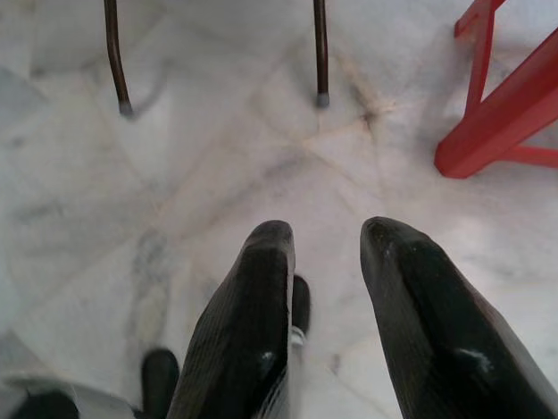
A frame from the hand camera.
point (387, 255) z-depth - 7.7cm
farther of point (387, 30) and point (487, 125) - point (387, 30)
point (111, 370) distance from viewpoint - 65.8cm
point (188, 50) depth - 83.4cm
